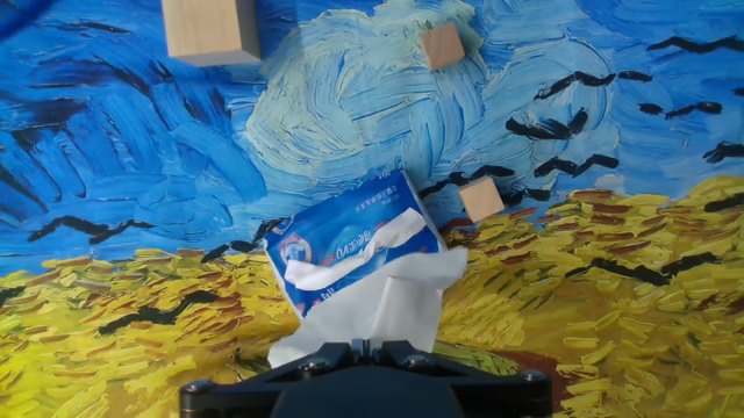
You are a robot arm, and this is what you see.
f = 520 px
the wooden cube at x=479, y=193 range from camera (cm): 44.9
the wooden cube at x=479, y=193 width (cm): 3.0
